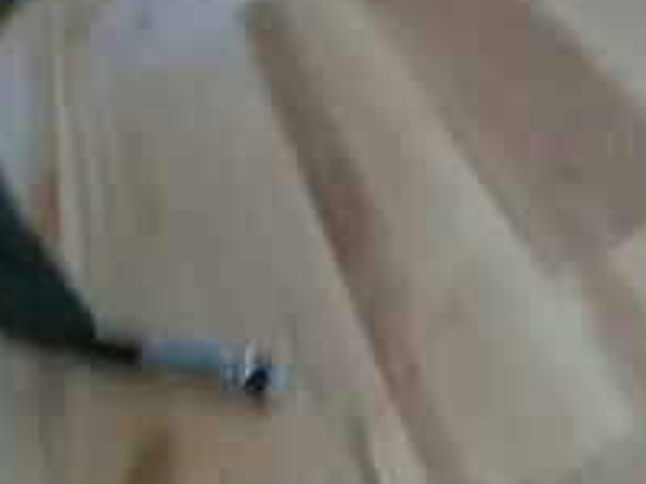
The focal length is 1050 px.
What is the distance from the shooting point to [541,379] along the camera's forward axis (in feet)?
0.72

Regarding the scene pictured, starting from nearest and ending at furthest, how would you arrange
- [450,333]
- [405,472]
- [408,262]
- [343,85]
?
[405,472] → [450,333] → [408,262] → [343,85]

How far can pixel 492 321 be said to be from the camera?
0.24 metres

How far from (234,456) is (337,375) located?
0.104ft

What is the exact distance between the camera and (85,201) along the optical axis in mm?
385

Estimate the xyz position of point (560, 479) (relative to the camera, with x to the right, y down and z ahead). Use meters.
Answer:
(0.046, 0.046, 0.200)

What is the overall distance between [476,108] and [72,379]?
0.14 meters

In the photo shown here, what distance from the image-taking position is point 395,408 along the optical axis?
23.5 centimetres

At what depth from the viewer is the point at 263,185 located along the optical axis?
0.33 m

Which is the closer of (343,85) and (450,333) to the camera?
(450,333)

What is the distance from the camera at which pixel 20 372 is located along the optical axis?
32.7 centimetres

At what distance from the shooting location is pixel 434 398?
0.762ft

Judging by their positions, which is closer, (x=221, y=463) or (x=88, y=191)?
(x=221, y=463)

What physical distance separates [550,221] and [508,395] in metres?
0.05

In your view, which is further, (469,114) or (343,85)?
(343,85)

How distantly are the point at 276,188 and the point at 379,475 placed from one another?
0.13 metres

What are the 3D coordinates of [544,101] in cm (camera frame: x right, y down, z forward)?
(6.0, -3.7, 29.2)

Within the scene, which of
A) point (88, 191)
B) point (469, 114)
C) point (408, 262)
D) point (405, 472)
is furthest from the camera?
point (88, 191)

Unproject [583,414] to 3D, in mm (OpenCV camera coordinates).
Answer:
(53, 35, 208)

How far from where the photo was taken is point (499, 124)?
11.59 inches

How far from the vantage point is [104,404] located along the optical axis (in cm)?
29.2

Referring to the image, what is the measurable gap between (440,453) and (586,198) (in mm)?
76

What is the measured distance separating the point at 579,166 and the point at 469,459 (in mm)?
88
